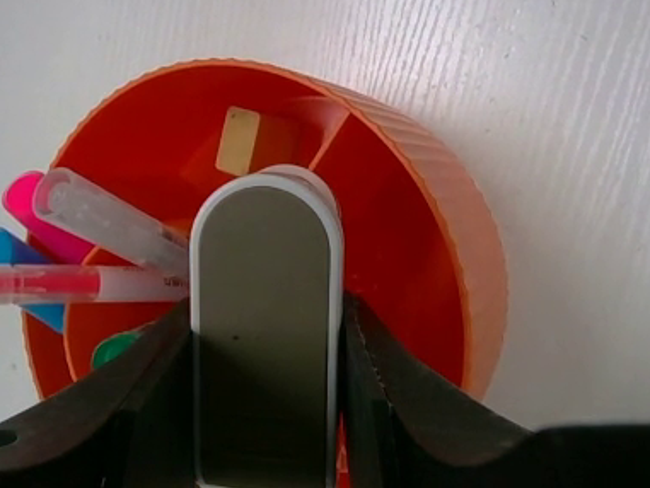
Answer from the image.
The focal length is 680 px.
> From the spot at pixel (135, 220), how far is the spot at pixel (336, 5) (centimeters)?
15.9cm
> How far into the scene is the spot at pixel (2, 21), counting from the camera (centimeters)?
33.7cm
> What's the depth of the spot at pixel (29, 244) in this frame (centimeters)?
19.5cm
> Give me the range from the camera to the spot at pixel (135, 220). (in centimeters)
14.1cm
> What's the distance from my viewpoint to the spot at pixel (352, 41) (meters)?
0.264m
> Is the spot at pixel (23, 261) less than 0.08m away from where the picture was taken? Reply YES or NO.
NO
